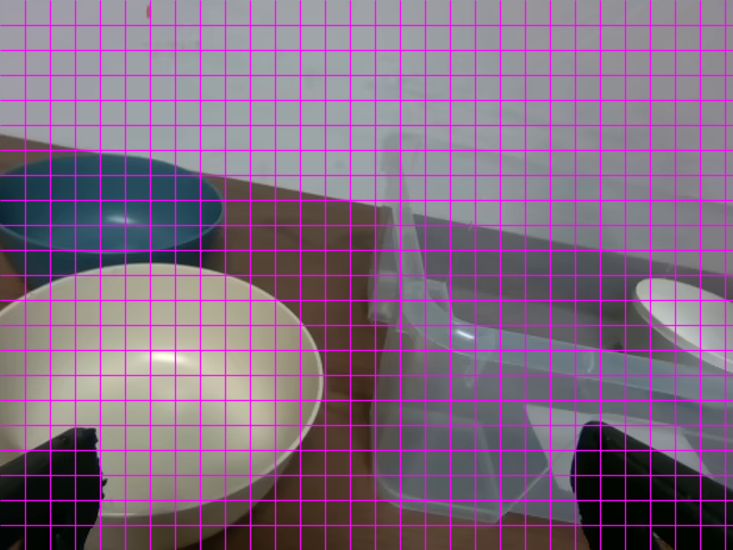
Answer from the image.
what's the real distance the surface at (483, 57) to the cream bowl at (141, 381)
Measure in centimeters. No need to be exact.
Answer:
49 centimetres.
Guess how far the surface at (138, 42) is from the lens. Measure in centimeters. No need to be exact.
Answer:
54 centimetres.
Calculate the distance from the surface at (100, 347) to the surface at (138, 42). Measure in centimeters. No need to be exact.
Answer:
41 centimetres.
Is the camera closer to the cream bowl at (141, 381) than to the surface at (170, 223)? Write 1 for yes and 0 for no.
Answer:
1
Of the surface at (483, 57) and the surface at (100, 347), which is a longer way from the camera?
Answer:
The surface at (483, 57).
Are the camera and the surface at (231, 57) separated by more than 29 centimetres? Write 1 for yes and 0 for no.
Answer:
1
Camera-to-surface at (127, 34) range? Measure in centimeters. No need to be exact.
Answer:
53 centimetres.
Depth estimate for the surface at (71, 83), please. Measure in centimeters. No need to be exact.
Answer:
56 centimetres.
